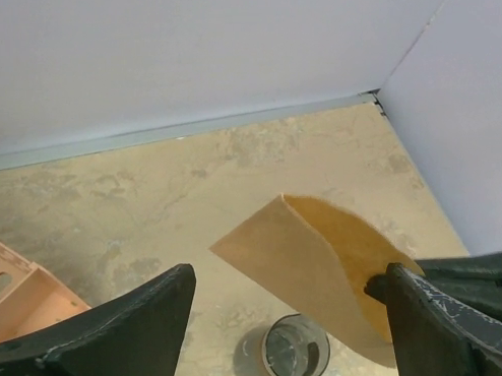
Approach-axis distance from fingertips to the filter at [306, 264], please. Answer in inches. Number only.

0.2

